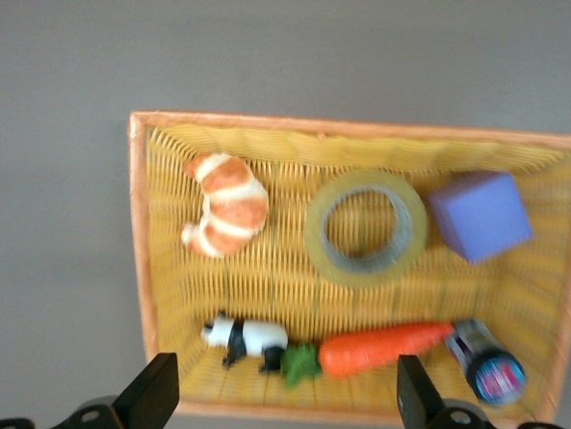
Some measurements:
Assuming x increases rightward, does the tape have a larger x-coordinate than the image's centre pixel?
yes
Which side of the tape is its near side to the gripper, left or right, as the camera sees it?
left
